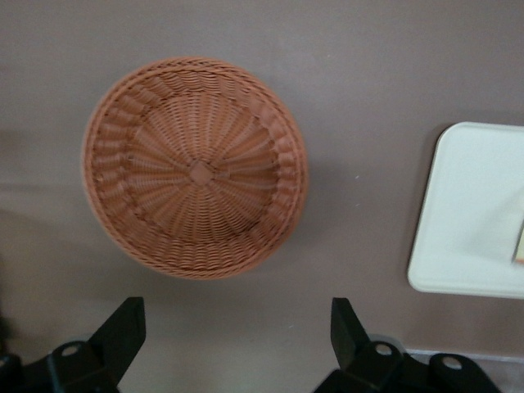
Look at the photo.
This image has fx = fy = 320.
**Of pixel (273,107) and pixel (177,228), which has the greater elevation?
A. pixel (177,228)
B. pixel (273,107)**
B.

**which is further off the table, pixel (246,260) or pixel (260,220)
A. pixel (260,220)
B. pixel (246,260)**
B.

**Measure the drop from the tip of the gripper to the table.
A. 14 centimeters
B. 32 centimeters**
B.

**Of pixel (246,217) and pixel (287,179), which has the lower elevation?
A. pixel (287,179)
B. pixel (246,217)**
B.

